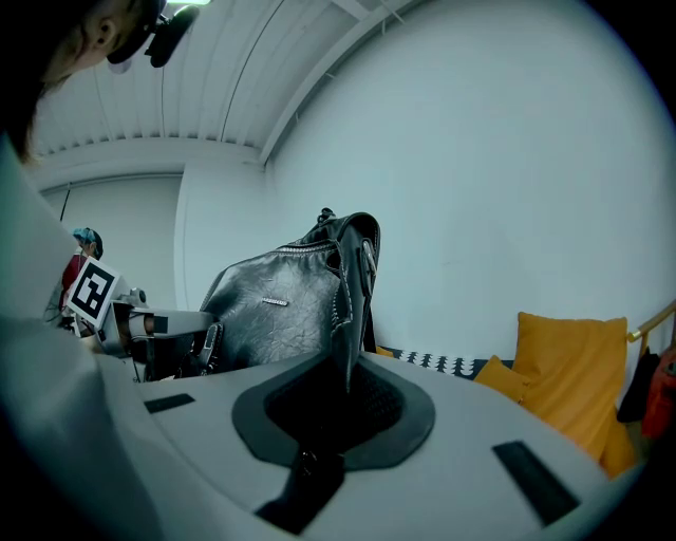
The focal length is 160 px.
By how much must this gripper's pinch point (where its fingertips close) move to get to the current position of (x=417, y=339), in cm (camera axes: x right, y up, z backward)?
(32.3, -22.6, -47.1)

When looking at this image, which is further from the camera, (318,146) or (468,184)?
(318,146)

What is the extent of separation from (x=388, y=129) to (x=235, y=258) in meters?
1.567

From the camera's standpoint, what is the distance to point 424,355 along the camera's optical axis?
0.546 metres

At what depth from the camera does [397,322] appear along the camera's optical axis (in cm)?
64.2

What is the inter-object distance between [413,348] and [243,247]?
5.247 feet

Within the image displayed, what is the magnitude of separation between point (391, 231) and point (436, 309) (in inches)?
14.41

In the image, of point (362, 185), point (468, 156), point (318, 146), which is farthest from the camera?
point (318, 146)

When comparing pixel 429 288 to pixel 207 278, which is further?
pixel 207 278

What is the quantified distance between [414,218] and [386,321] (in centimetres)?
45.8

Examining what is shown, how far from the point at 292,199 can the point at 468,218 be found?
125.2 cm

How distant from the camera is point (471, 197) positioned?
435mm

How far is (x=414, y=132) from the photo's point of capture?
54.6 centimetres

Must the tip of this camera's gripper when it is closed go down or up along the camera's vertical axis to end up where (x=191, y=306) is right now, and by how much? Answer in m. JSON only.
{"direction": "down", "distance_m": 0.271}

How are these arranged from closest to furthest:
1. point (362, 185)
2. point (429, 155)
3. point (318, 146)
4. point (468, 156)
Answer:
point (468, 156) → point (429, 155) → point (362, 185) → point (318, 146)

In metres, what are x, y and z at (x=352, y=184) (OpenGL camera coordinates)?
(0.072, 0.474, -0.818)

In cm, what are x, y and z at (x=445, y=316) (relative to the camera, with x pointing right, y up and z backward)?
(38.8, -16.9, -51.2)

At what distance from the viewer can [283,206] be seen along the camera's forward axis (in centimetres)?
136.5

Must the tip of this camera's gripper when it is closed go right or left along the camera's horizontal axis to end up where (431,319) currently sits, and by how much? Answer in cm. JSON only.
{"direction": "right", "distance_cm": 35.9}

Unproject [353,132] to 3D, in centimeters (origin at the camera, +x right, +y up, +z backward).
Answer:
(8.6, 84.5, -80.0)

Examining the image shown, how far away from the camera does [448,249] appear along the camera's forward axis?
0.507 metres

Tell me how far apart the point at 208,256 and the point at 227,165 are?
1.031 m

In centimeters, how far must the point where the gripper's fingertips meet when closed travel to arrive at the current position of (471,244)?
58.9

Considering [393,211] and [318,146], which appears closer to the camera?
[393,211]

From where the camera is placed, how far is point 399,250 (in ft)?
2.106

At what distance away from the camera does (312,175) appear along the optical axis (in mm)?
1077

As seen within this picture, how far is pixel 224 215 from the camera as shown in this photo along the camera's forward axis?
1.340 metres
